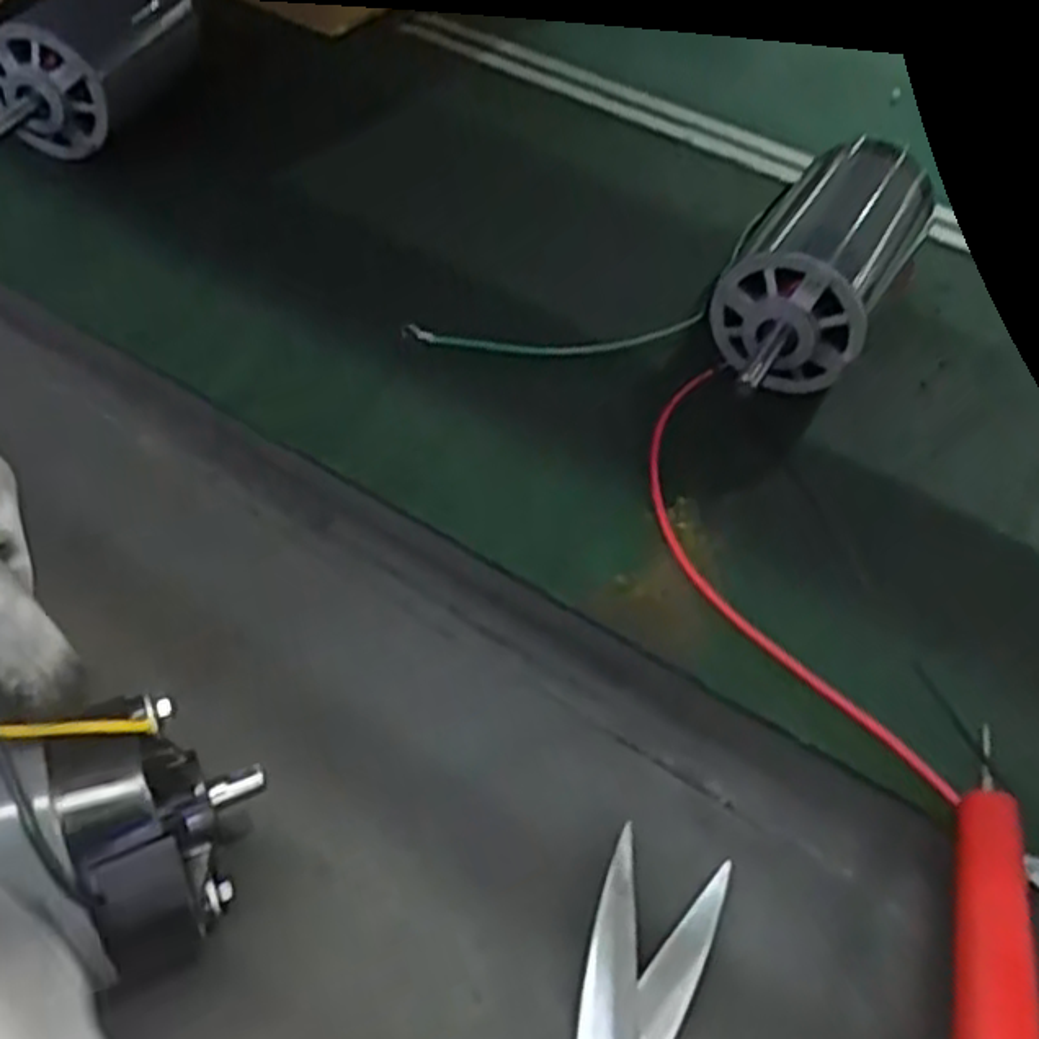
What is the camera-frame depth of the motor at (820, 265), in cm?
56.2
